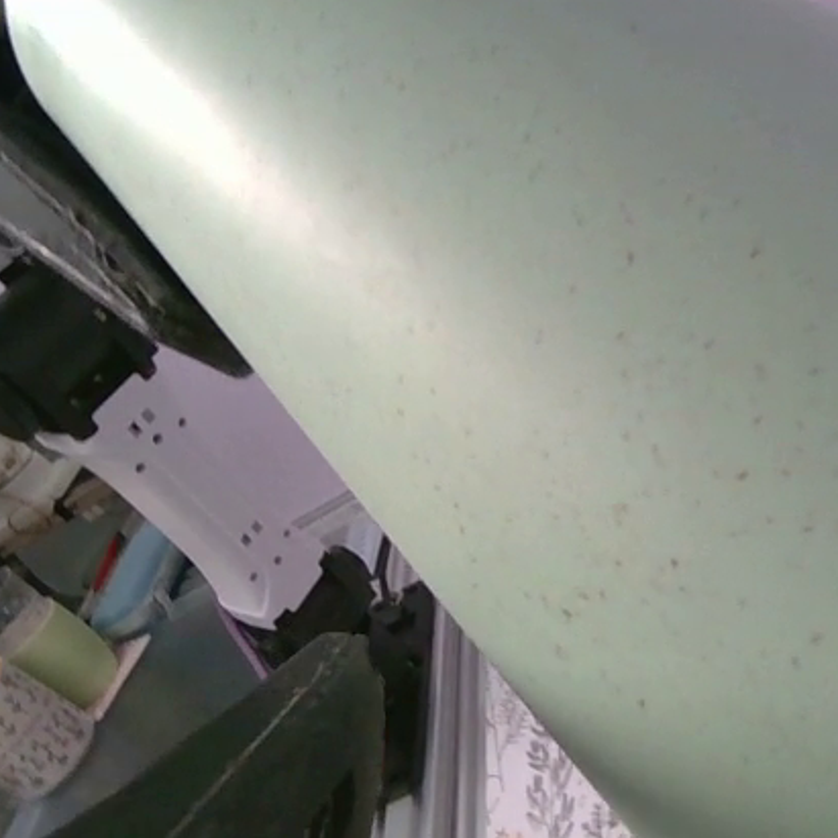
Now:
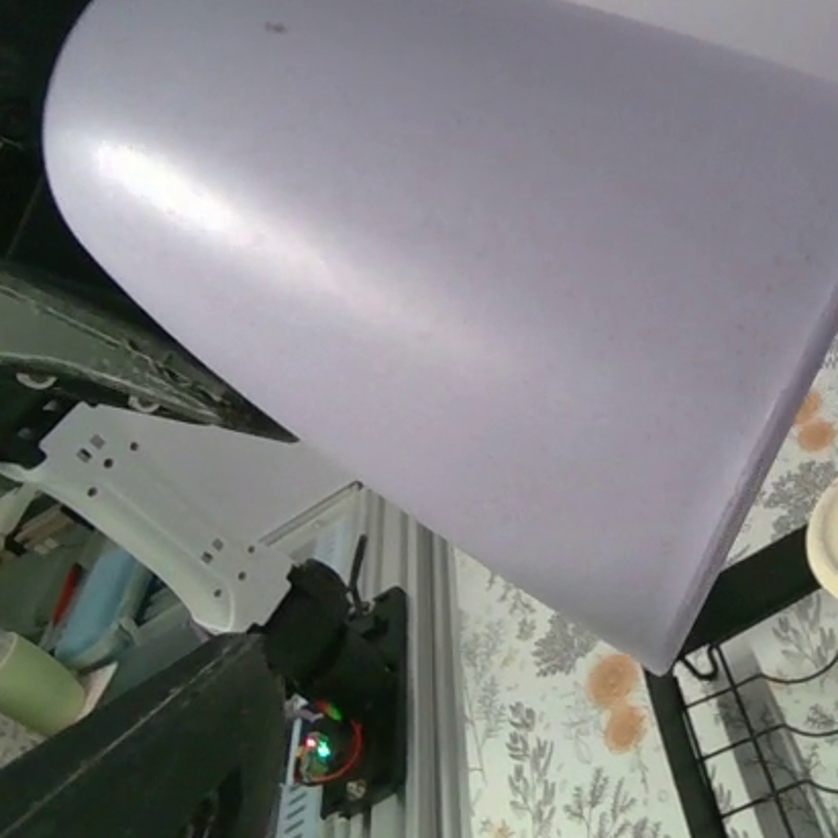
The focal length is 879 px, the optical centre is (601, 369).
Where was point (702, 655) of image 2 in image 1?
hidden
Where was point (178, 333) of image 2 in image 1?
moved
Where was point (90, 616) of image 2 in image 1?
[127, 587]
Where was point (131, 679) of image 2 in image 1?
[162, 653]
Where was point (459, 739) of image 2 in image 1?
[480, 742]
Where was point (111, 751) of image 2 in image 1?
on the gripper
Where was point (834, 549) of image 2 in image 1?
out of view
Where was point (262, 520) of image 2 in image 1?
[297, 501]
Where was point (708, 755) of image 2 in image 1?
hidden
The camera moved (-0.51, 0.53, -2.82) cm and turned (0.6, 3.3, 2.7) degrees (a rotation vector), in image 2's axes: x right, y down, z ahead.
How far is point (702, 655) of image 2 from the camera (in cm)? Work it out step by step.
Same point in image 1: hidden, so can't triangulate
Depth ≈ 56.5 cm
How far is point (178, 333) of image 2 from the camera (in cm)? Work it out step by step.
Same point in image 1: it moved, so can't triangulate
Depth ≈ 11.7 cm
